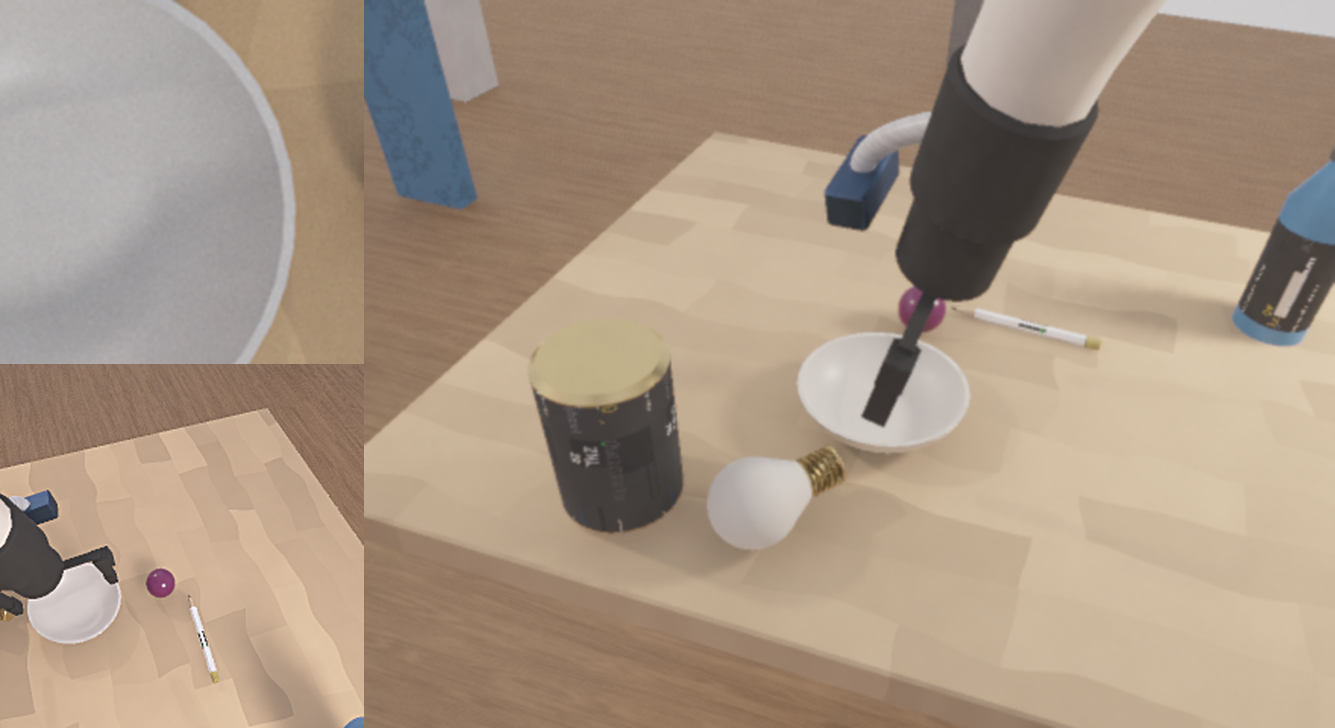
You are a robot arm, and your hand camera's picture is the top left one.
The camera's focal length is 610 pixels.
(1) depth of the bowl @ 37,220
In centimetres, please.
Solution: 16.3
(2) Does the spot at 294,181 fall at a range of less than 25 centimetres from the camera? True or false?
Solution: True
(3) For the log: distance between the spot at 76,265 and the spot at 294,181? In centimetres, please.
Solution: 7.1
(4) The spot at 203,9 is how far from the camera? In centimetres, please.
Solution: 17.8
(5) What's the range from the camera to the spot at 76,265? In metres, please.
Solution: 0.167
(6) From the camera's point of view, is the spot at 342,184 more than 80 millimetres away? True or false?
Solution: True
